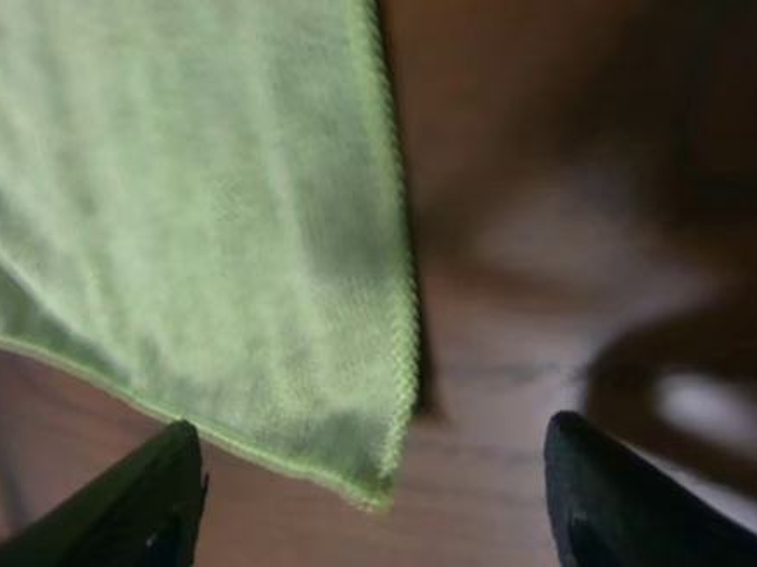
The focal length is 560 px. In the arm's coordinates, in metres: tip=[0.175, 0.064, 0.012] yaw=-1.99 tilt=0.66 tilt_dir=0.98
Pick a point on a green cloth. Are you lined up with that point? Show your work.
Green cloth: at (142, 94)
Going straight down, the gripper lands at: (449, 384)
Gap right in the picture ~ -0.101 m
Gap up in the picture ~ 0.056 m
Picture right, in the arm's axes = (cos(yaw), sin(yaw)) = (cos(-1.99), sin(-1.99)) = (-0.407, -0.913)
Picture up, in the arm's axes = (-sin(yaw), cos(yaw)) = (0.913, -0.407)
Move = gap right * picture right + gap up * picture up = -0.101 * (-0.407, -0.913) + 0.056 * (0.913, -0.407) = (0.092, 0.069) m
Target = tip + move = (0.175, 0.064) + (0.092, 0.069) = (0.267, 0.133) m
Distance to move = sqrt(0.092**2 + 0.069**2) = 0.115 m
Lined up (within 0.02 m)? 0.115 >= 0.02, so no
